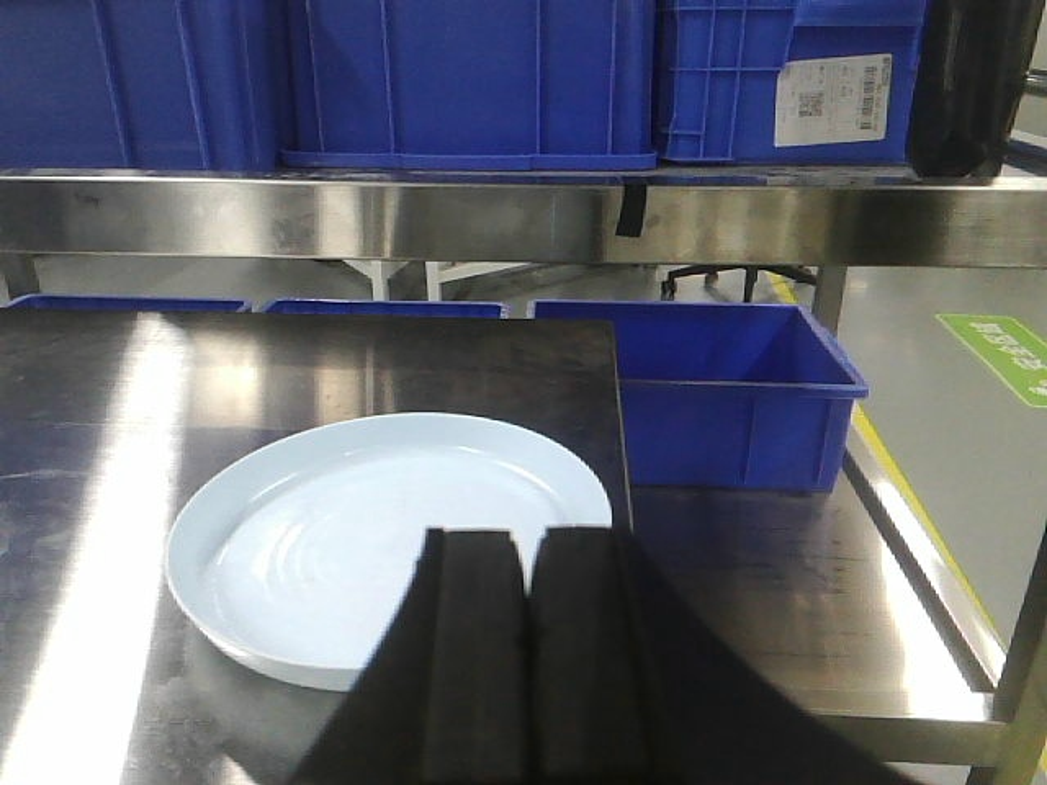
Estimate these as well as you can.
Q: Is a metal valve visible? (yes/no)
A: No
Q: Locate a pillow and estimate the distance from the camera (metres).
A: Not in view
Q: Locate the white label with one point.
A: (831,98)
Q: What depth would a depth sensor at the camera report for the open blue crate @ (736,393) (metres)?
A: 1.097 m
